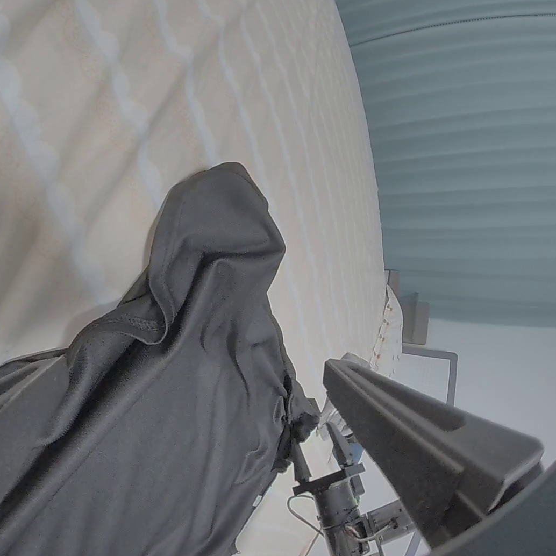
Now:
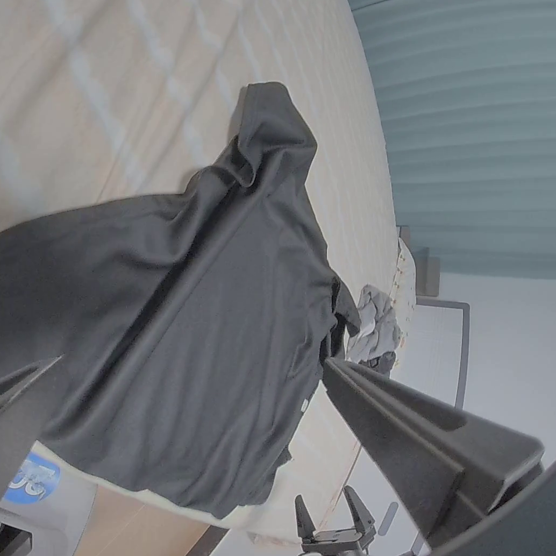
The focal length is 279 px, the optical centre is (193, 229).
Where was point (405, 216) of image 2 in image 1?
[395, 261]
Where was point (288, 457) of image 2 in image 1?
[233, 551]
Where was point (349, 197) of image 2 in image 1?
[331, 268]
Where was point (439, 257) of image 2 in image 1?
[428, 302]
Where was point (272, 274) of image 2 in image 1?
[211, 399]
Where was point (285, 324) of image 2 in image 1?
[230, 441]
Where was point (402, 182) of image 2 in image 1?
[394, 227]
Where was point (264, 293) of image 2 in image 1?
[199, 422]
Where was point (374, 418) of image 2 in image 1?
on the gripper
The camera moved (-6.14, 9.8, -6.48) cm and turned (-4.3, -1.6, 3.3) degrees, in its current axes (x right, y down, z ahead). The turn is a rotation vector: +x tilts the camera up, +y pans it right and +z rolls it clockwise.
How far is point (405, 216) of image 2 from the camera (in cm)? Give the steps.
Match in image 1: (395, 261)
Lens distortion: too large to triangulate
Depth ≈ 154.8 cm
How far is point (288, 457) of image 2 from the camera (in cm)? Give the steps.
Match in image 1: (233, 551)
Lens distortion: too large to triangulate
Depth ≈ 39.5 cm
